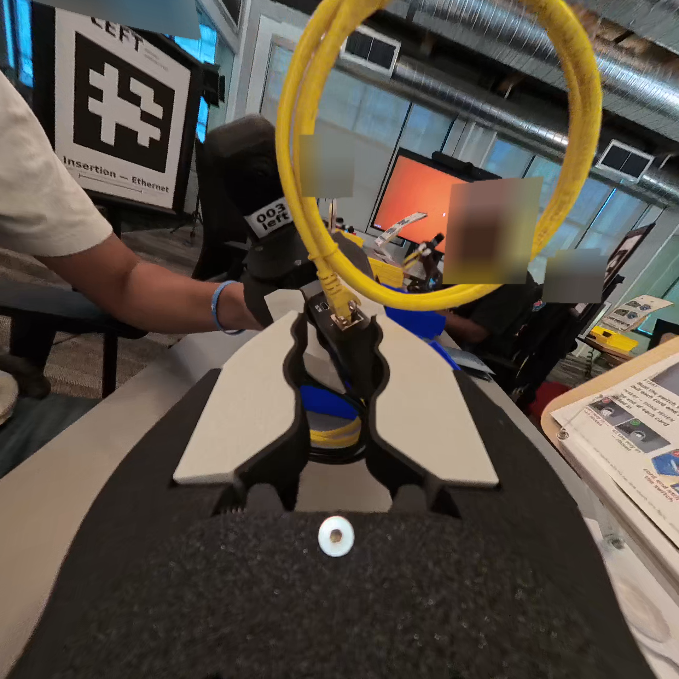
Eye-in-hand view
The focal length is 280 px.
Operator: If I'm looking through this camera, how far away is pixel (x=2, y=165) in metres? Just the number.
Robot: 0.282
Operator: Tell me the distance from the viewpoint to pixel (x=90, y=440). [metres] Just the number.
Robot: 0.287
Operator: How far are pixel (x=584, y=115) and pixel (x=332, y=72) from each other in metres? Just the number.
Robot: 5.693
